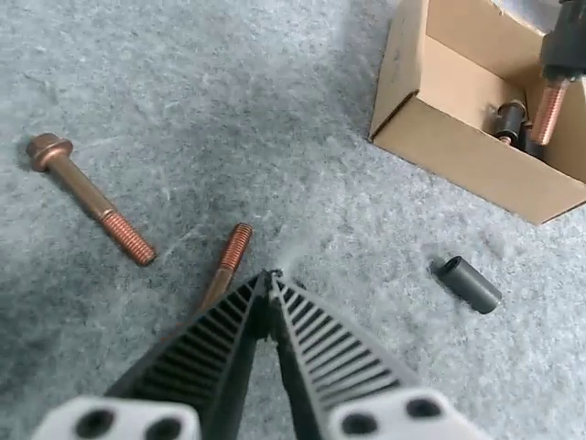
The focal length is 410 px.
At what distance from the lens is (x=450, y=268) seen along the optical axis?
0.819 feet

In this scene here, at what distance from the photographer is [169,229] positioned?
20.4 centimetres

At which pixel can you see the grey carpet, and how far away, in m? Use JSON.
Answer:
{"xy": [184, 74], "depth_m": 0.250}

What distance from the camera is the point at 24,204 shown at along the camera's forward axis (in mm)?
185

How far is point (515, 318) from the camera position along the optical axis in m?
0.26

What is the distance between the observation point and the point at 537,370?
0.816 ft

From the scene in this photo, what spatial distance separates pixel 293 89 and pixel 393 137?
0.242 ft

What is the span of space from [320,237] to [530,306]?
0.15 m

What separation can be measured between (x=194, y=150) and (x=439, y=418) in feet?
0.62

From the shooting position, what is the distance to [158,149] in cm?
22.1

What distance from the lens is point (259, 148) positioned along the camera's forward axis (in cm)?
24.6

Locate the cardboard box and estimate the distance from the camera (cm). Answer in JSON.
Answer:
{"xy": [458, 165], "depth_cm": 27.8}

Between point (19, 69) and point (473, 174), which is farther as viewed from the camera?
point (473, 174)

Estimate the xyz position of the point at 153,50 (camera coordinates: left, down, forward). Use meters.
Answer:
(0.084, -0.101, 0.249)

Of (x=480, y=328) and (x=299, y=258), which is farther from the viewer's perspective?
(x=480, y=328)

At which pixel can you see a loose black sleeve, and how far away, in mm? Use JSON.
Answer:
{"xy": [467, 283], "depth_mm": 243}

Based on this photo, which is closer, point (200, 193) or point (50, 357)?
point (50, 357)

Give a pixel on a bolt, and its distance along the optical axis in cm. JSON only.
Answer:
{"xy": [227, 261], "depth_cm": 19.9}

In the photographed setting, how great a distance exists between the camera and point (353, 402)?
0.08m

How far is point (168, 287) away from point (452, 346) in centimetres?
15.9

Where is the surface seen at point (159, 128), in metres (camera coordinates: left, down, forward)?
(0.073, -0.050, 0.227)
